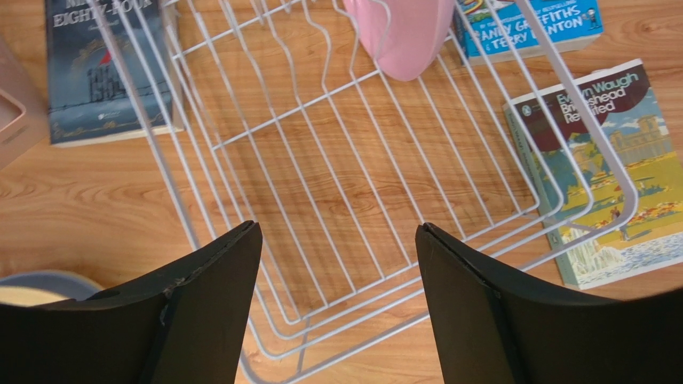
how far forward along the gripper's axis is the dish rack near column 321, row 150 relative to the finger tips
Round it.
For the fingertips to be even with the dish rack, the arm must advance 0.19 m.

How far is the blue book near column 93, row 118 from where the fingertips are? Round it.
Measured at the fingertips, my distance to the blue book near column 93, row 118 is 0.35 m.

left/right distance from the fingertips to the pink plate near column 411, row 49
Round it.
The left/right displacement of the pink plate relative to the tool tip is 0.07 m right.

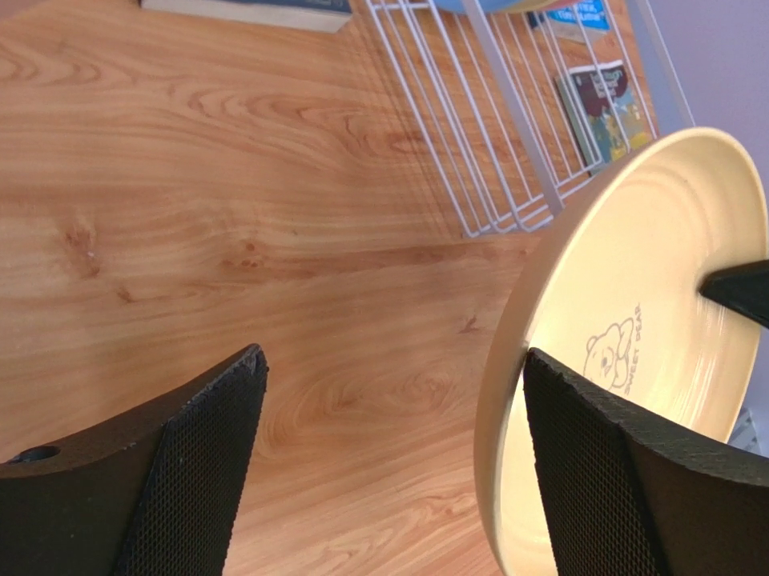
how far forward along the gripper's axis is the dish rack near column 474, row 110 relative to the finger tips
Round it.
For the fingertips to be even with the dish rack, the arm must advance 0.36 m.

How far is the tan-yellow plate near column 663, row 222 from where the fingertips are? Round it.
Measured at the fingertips, my distance to the tan-yellow plate near column 663, row 222 is 0.14 m.

left/right distance from the fingertips to the dish rack
Round it.
The left/right displacement of the dish rack relative to the tool tip is 0.07 m right.

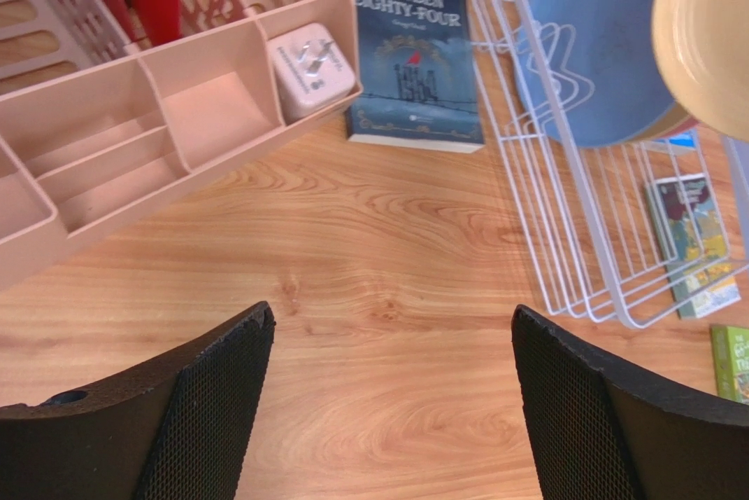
how far forward along the gripper's axis is the light blue plate near column 612, row 53 relative to the finger tips
Round it.
For the fingertips to be even with the light blue plate near column 612, row 53, the arm must advance 0.36 m.

How far is the tan-yellow plate near column 742, row 50 from where the fingertips are? Round it.
Measured at the fingertips, my distance to the tan-yellow plate near column 742, row 50 is 0.35 m.

left/right distance from the fingertips to the light blue plate near column 612, row 53
Round it.
The left/right displacement of the light blue plate near column 612, row 53 relative to the tool tip is 0.21 m right.

